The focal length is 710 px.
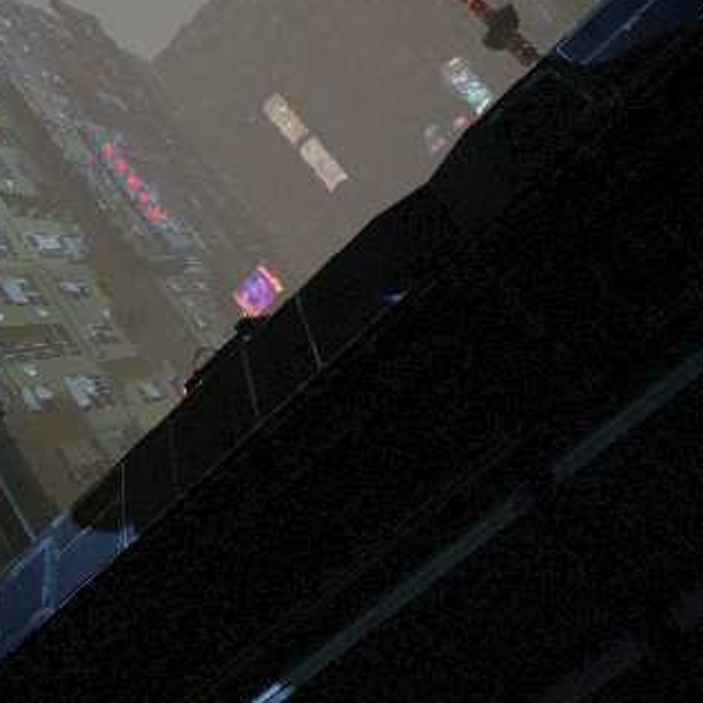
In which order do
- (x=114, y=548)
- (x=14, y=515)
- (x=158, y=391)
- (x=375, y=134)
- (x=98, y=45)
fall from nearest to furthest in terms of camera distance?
(x=114, y=548) → (x=14, y=515) → (x=158, y=391) → (x=98, y=45) → (x=375, y=134)

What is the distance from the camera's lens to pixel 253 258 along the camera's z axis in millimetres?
51615

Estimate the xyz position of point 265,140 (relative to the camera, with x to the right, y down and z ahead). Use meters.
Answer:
(-8.56, -21.24, 68.14)

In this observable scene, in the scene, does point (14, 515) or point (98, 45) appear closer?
point (14, 515)

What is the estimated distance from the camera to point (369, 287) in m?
5.31

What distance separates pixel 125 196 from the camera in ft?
145

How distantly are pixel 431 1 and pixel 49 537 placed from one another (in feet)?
212

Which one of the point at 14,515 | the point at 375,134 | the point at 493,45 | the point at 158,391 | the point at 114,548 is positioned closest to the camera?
the point at 114,548

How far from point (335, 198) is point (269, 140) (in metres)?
9.78

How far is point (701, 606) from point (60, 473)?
91.5 feet

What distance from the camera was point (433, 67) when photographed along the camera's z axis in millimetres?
62882

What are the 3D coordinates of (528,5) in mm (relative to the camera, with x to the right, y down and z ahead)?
(12556, -24485, 46494)

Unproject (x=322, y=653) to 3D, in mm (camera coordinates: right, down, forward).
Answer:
(-179, 1880, 4973)

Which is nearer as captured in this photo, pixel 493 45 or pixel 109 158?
pixel 493 45

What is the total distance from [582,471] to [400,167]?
204 ft

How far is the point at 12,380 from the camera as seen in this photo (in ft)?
94.9

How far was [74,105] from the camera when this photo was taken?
169ft

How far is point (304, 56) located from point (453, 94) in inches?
627

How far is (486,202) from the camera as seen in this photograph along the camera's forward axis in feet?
16.3

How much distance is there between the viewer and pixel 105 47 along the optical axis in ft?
190

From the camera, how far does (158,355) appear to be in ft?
142

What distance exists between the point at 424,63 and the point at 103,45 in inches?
1108

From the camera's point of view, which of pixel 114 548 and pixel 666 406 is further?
pixel 114 548
